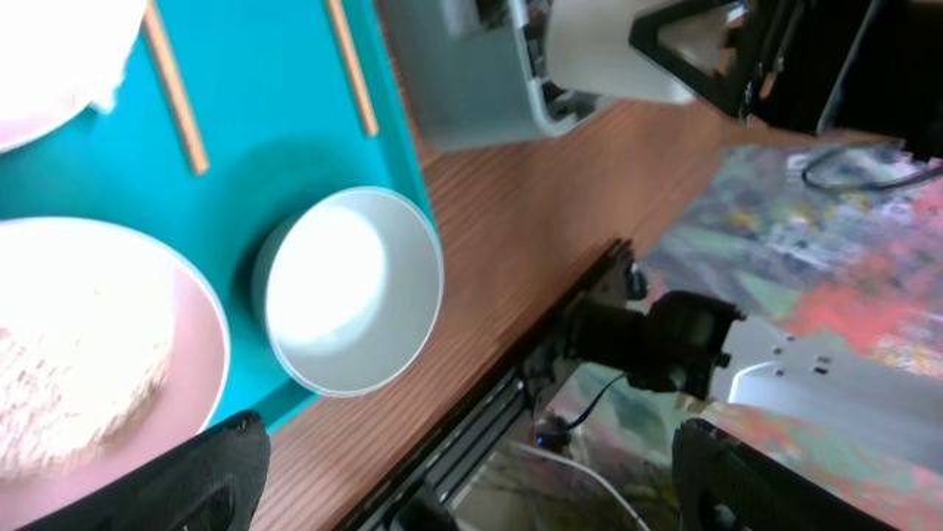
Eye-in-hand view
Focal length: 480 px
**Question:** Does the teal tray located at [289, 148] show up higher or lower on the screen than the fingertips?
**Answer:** higher

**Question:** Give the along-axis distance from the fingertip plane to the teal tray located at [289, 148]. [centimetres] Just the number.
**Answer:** 21.1

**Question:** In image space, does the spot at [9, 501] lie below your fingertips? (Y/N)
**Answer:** Y

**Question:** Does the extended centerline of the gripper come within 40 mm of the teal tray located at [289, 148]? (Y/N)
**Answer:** N

